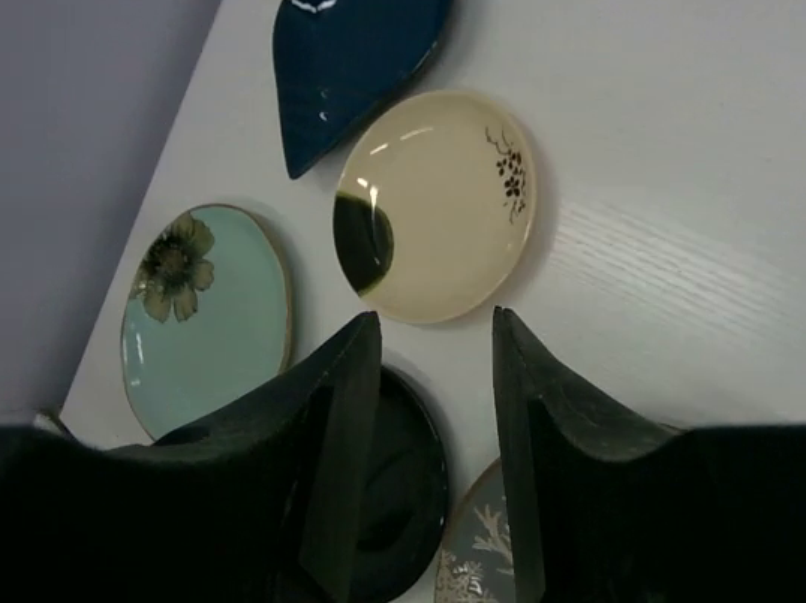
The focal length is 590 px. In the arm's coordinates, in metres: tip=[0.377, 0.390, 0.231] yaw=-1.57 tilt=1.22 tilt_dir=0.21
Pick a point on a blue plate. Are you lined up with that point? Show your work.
Blue plate: pixel (361, 18)
Where the gripper would land if it went straight down: (634, 373)
Error right in the image: about -0.161 m
Error up in the image: about 0.259 m
Image right, in the arm's axes = (cos(yaw), sin(yaw)) = (cos(-1.57), sin(-1.57)) = (0.001, -1.000)
Image up, in the arm's axes = (-sin(yaw), cos(yaw)) = (1.000, 0.001)
Move = error right * image right + error up * image up = -0.161 * (0.001, -1.000) + 0.259 * (1.000, 0.001) = (0.259, 0.161) m
Goal = tip + move = (0.377, 0.390) + (0.259, 0.161) = (0.636, 0.551) m
Length of the move = sqrt(0.259^2 + 0.161^2) = 0.305 m
Lined up (within 0.02 m)? 0.305 >= 0.02, so no
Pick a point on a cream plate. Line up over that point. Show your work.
Cream plate: pixel (435, 202)
Where the gripper would land if it went straight down: (634, 373)
Error right in the image: about -0.113 m
Error up in the image: about 0.114 m
Image right, in the arm's axes = (cos(yaw), sin(yaw)) = (cos(-1.57), sin(-1.57)) = (0.001, -1.000)
Image up, in the arm's axes = (-sin(yaw), cos(yaw)) = (1.000, 0.001)
Move = error right * image right + error up * image up = -0.113 * (0.001, -1.000) + 0.114 * (1.000, 0.001) = (0.114, 0.113) m
Goal = tip + move = (0.377, 0.390) + (0.114, 0.113) = (0.491, 0.503) m
Length of the move = sqrt(0.114^2 + 0.113^2) = 0.161 m
Lined up to begin with (within 0.02 m)? 0.161 >= 0.02, so no
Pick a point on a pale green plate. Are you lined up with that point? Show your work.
Pale green plate: pixel (205, 329)
Where the gripper would land if it went straight down: (634, 373)
Error right in the image: about -0.333 m
Error up in the image: about 0.051 m
Image right, in the arm's axes = (cos(yaw), sin(yaw)) = (cos(-1.57), sin(-1.57)) = (0.001, -1.000)
Image up, in the arm's axes = (-sin(yaw), cos(yaw)) = (1.000, 0.001)
Move = error right * image right + error up * image up = -0.333 * (0.001, -1.000) + 0.051 * (1.000, 0.001) = (0.051, 0.333) m
Goal = tip + move = (0.377, 0.390) + (0.051, 0.333) = (0.428, 0.723) m
Length of the move = sqrt(0.051^2 + 0.333^2) = 0.337 m
Lined up (within 0.02 m)? 0.337 >= 0.02, so no
